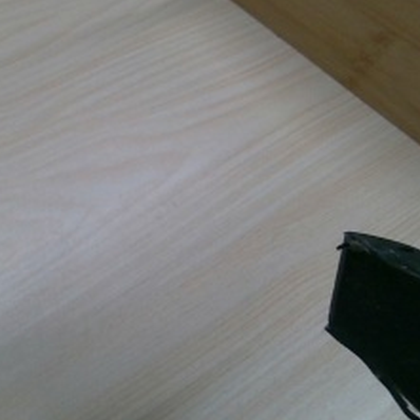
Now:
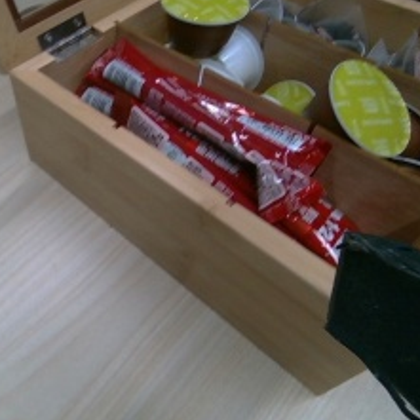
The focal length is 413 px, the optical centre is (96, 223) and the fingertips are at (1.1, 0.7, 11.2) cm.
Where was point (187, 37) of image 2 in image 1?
out of view
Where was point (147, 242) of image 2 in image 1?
[324, 42]
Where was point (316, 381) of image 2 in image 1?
out of view
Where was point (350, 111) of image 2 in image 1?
out of view
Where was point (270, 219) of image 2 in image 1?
out of view
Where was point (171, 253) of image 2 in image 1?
[358, 44]
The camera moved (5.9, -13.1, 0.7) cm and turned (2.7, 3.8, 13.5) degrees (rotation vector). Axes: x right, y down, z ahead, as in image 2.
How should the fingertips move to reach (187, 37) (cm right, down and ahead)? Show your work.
Match in image 1: out of view, so can't triangulate
Estimated depth ~ 25.1 cm
Right of the camera = (x - centre x) * depth / focal length = (187 - 96) * 25.1 / 413 = 5.5 cm
Down from the camera = (y - centre y) * depth / focal length = (37 - 223) * 25.1 / 413 = -11.3 cm
From the fingertips = (right, down, depth) - fingertips = (5.5, -11.3, 25.1) - (1.1, 0.7, 11.2) = (4.4, -12.0, 13.9) cm
Between the fingers? no
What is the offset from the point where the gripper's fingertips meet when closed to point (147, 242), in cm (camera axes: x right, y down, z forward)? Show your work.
Match in image 1: (324, 42)
Lens distortion: small
Corrected for the turn = (324, 42) rotated by (-2.7, -3.8, -13.5) degrees = (242, 27)
Shift in y = 27 - 242 = -215 px
Pixels from centre = 27 - 223 = -196 px
Depth = (focal length * move down - pixels from centre * move ahead) / shift = (413 * (-13.1) - (-196) * 0.7) / (-215) = (-5410.3 - (-137.2)) / (-215) = -5273.1 / (-215) = 24.5 cm
Right of the camera = (x - centre x) * depth / focal length = (147 - 96) * 24.5 / 413 = 3.0 cm
Down from the camera = (y - centre y) * depth / focal length = (242 - 223) * 24.5 / 413 = 1.1 cm
From the fingertips = (right, down, depth) - fingertips = (3.0, 1.1, 24.5) - (1.1, 0.7, 11.2) = (1.9, 0.4, 13.3) cm
Between the fingers? no
